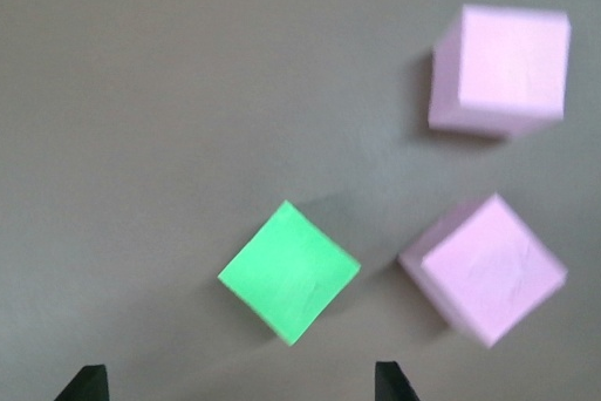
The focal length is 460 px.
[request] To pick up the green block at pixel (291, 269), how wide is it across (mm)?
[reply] 59 mm
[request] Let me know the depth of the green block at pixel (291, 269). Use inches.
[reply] 10.6 in
